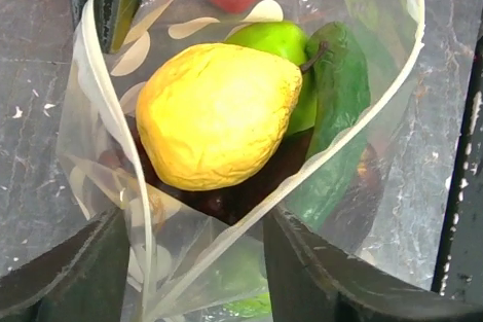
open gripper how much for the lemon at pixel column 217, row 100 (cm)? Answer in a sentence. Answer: Measured across, the lemon at pixel column 217, row 100 comes to 7.0 cm.
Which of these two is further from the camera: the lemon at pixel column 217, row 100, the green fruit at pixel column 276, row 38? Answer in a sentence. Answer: Checking the lemon at pixel column 217, row 100 against the green fruit at pixel column 276, row 38, the farther from the camera turns out to be the green fruit.
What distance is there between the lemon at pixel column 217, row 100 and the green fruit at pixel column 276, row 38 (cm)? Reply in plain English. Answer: Straight-line distance, the lemon at pixel column 217, row 100 to the green fruit at pixel column 276, row 38: 7.7 cm.
